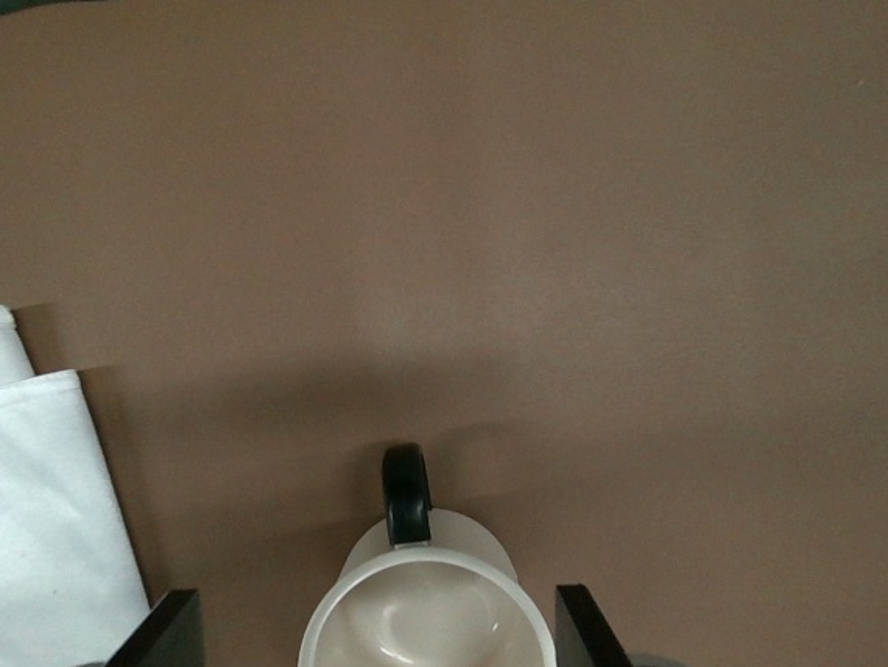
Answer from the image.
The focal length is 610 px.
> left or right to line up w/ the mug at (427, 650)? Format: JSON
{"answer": "right"}
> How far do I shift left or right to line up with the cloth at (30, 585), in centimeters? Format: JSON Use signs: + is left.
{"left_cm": 18.6}
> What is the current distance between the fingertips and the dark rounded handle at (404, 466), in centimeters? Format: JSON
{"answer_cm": 8.3}
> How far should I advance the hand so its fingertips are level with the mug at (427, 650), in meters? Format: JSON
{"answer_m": 0.122}
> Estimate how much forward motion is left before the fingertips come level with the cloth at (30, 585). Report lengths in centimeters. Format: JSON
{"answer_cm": 13.6}
